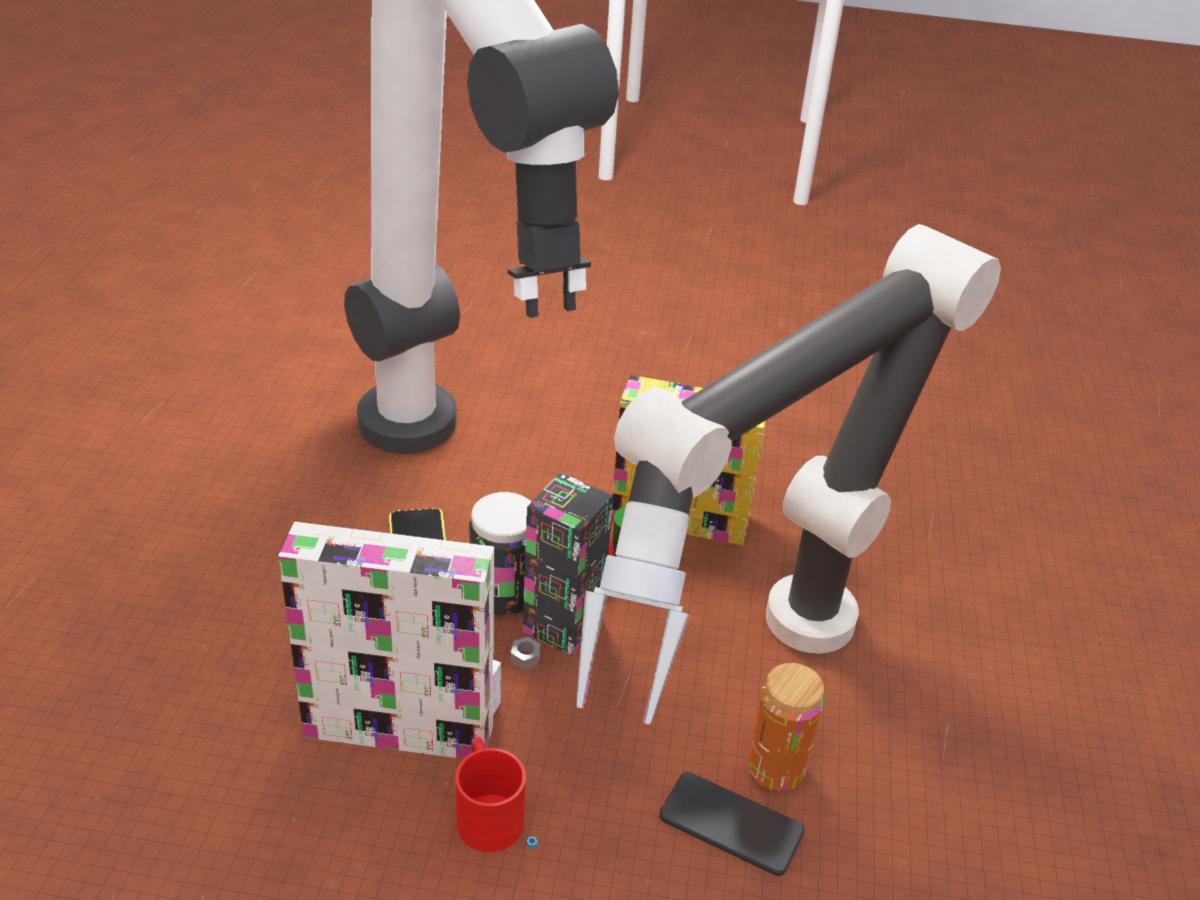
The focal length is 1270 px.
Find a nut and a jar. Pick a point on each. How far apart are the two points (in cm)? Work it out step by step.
Nut: pixel (528, 647), depth ≈ 150.2 cm
Jar: pixel (785, 726), depth ≈ 129.9 cm
Offset across the image ≈ 27.9 cm
Depth offset = 150.2 - 129.9 = 20.3 cm
Distance = sqrt(offset across the image^2 + depth offset^2) = sqrt(27.9^2 + 20.3^2) = 34.5 cm
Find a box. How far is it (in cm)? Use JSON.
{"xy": [564, 558], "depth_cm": 141.7}
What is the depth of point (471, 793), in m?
1.326
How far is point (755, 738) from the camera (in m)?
1.348
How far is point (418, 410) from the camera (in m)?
1.771
